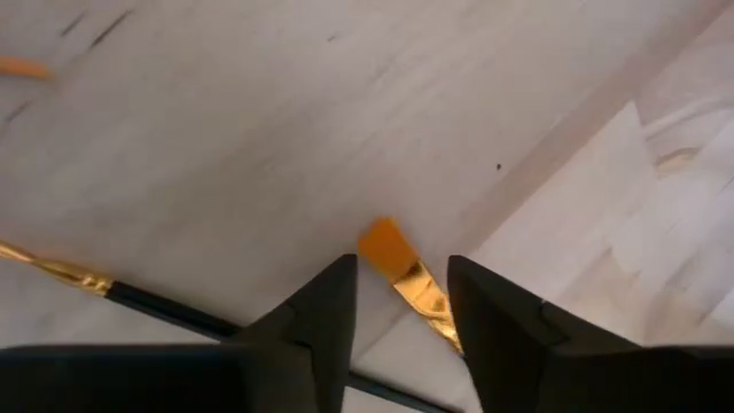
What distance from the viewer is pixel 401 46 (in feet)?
0.33

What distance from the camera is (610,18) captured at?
12.4 cm

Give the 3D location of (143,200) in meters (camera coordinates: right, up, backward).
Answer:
(-0.052, 0.002, -0.085)

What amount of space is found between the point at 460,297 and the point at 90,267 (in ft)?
0.29

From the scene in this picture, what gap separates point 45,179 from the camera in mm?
77

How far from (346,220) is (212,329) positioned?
1.79 inches

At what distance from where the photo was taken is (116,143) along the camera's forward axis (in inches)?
3.15

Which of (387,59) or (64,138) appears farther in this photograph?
(387,59)

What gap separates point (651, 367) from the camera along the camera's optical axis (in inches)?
1.50

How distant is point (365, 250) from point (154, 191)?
5.6cm

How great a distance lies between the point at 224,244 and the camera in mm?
94

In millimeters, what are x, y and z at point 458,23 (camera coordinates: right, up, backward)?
(25, 52, -104)

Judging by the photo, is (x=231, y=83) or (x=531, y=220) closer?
(x=231, y=83)

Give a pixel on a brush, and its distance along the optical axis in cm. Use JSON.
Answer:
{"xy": [404, 274], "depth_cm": 11.4}

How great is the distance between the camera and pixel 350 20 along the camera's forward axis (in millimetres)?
92

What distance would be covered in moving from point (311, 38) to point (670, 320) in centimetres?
21.1

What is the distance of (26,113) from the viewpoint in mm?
73
